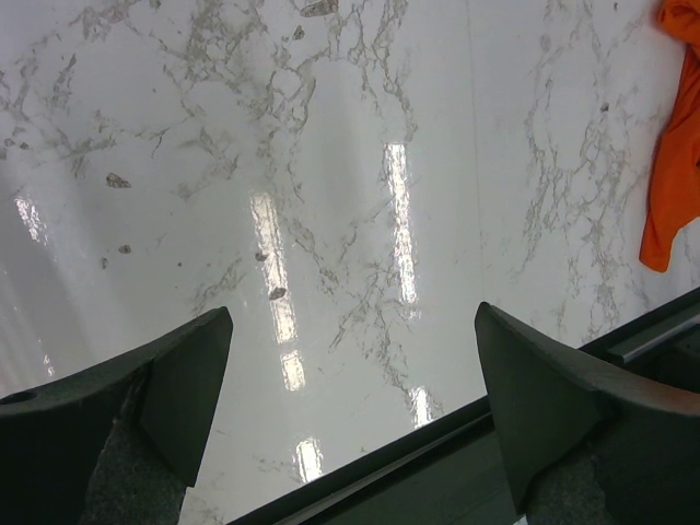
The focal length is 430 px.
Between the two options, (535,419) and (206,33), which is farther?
(206,33)

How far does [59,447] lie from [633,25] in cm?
50.1

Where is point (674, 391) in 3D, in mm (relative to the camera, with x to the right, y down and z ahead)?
(58, 23, 77)

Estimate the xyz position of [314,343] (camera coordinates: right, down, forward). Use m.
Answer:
(-0.027, 0.051, 0.277)

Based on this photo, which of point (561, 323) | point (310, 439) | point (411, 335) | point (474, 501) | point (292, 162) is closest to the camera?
point (292, 162)

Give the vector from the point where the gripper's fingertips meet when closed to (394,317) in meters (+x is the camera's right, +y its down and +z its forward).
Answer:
(0.029, 0.019, 0.156)

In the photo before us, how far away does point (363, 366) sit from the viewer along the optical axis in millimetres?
300

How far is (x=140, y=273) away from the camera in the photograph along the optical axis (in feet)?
0.723

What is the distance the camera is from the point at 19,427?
5.6 centimetres

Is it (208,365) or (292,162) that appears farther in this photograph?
(292,162)

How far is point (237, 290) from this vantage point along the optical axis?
24.7cm

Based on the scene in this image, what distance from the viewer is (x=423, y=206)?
30.2cm

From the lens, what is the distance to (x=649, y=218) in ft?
1.465

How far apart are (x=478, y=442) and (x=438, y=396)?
7.2 centimetres

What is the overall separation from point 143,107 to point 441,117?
18.7 centimetres

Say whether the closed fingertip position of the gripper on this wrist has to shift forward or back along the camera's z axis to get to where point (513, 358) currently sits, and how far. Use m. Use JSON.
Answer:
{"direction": "back", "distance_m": 0.036}

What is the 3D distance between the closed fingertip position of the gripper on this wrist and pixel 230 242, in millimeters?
118

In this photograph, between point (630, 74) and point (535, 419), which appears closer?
point (535, 419)

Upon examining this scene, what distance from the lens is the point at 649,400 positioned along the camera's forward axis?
0.228 ft

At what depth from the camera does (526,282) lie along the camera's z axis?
0.371 meters

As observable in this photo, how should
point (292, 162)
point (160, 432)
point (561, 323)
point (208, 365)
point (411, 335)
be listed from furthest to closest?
point (561, 323)
point (411, 335)
point (292, 162)
point (208, 365)
point (160, 432)

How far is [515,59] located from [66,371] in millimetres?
355

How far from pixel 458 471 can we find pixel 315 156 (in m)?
0.287

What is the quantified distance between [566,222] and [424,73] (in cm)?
19.6

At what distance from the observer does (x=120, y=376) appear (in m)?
0.085

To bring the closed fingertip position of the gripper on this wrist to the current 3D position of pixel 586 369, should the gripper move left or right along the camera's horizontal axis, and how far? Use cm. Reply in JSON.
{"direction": "right", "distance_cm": 5.0}

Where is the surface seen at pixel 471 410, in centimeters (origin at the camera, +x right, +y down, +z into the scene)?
(9.9, 12.5, 36.5)
